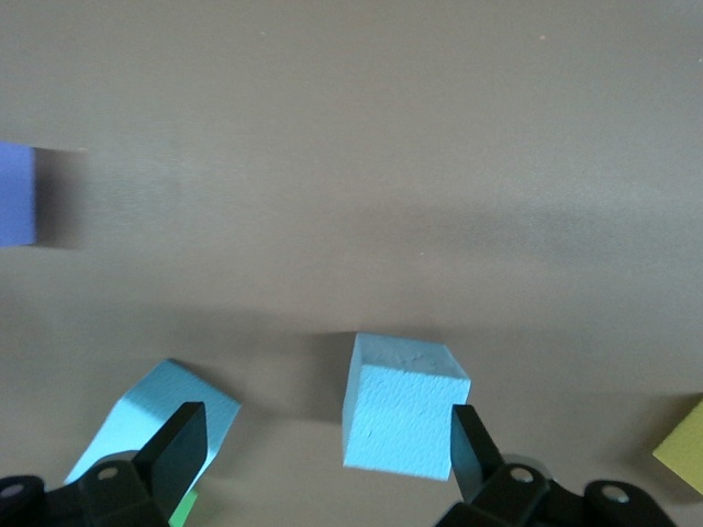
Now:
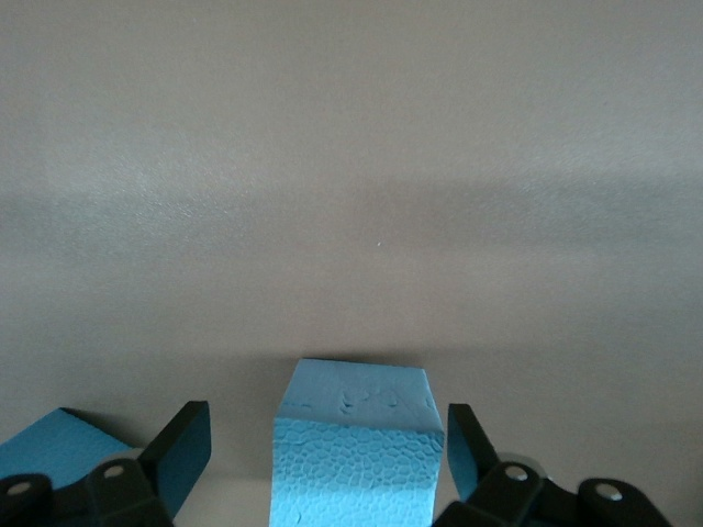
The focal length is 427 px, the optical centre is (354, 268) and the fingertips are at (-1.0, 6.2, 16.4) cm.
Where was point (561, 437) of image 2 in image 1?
[535, 399]
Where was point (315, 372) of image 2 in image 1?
[372, 341]
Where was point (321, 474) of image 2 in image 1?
[389, 403]
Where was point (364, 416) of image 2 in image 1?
[417, 368]
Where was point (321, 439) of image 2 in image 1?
[392, 380]
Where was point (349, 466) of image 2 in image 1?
[408, 398]
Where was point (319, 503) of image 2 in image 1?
[385, 422]
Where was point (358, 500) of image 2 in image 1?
[411, 421]
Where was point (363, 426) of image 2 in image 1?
[420, 373]
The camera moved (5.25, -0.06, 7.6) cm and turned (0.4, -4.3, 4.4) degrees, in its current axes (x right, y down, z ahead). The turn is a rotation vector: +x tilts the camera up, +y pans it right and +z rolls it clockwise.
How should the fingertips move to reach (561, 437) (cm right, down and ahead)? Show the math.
Same point in image 1: (535, 399)
Lens distortion: small
With the camera's turn undone = (535, 399) rotated by (-0.4, 4.3, -4.4) degrees = (585, 391)
Disparity in y = 391 - 437 = -46 px
Pixels from centre = 391 - 268 = 123 px
Depth = (focal length * move down - pixels from centre * move ahead) / disparity = (427 * (-0.06) - 123 * 7.6) / (-46) = (-25.62 - 934.8) / (-46) = -960.42 / (-46) = 20.9 cm
Right of the camera = (x - centre x) * depth / focal length = (561 - 354) * 20.9 / 427 = 10.1 cm
Down from the camera = (y - centre y) * depth / focal length = (437 - 268) * 20.9 / 427 = 8.3 cm
From the fingertips = (right, down, depth) - fingertips = (10.1, 8.3, 20.9) - (-1.0, 6.2, 16.4) = (11.1, 2.1, 4.5) cm
Between the fingers? no
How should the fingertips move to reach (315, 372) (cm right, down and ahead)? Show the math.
Same point in image 1: (372, 341)
Lens distortion: small
With the camera's turn undone = (372, 341) rotated by (-0.4, 4.3, -4.4) degrees = (410, 342)
Disparity in x = 410 - 315 = 95 px
Pixels from centre = 410 - 354 = 56 px
Depth = (focal length * move right - pixels from centre * move ahead) / disparity = (427 * 5.25 - 56 * 7.6) / 95 = (2241.75 - 425.6) / 95 = 1816.15 / 95 = 19.1 cm
Right of the camera = (x - centre x) * depth / focal length = (315 - 354) * 19.1 / 427 = -1.7 cm
Down from the camera = (y - centre y) * depth / focal length = (372 - 268) * 19.1 / 427 = 4.7 cm
From the fingertips = (right, down, depth) - fingertips = (-1.7, 4.7, 19.1) - (-1.0, 6.2, 16.4) = (-0.7, -1.5, 2.7) cm
Between the fingers? no
